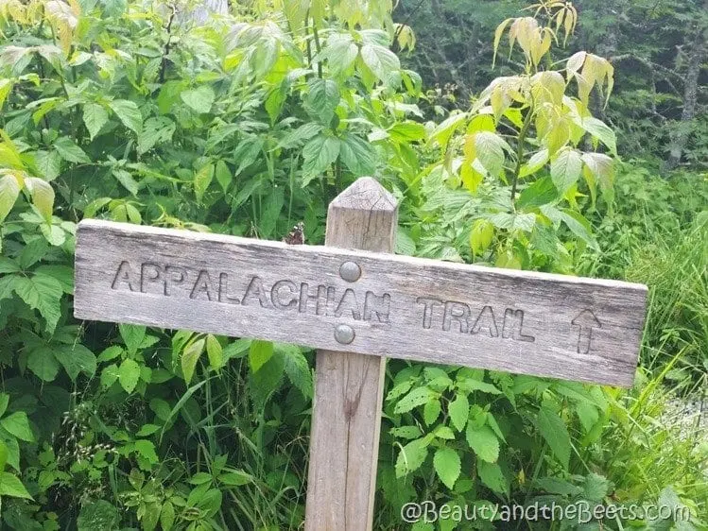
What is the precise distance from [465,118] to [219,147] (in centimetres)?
88

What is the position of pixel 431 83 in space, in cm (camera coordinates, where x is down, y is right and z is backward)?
(-173, 74, -759)

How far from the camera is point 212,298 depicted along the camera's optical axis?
5.23 ft

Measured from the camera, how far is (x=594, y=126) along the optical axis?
6.91 feet

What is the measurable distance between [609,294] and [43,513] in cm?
187

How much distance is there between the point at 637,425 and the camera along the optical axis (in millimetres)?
2703

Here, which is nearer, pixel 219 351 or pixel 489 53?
pixel 219 351

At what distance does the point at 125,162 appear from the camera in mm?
2467

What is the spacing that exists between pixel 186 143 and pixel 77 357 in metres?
0.87

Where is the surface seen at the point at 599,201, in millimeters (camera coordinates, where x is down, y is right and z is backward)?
(-459, 1767, -5746)

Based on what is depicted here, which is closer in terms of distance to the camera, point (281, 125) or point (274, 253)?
point (274, 253)

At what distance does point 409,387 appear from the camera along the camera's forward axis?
219 cm

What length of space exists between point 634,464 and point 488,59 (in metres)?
5.43

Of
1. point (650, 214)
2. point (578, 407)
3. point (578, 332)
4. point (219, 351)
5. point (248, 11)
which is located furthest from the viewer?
point (650, 214)

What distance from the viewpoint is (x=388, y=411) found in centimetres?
239

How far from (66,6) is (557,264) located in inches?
62.4

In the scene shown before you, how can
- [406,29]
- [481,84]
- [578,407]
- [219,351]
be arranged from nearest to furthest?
[219,351] → [578,407] → [406,29] → [481,84]

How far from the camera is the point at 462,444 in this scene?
232cm

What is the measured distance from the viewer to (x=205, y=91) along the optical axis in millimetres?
2490

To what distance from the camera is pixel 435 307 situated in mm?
1528

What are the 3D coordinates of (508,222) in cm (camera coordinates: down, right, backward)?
(-11, 40, -205)

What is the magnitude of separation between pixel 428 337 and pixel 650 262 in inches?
139

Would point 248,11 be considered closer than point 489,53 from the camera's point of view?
Yes
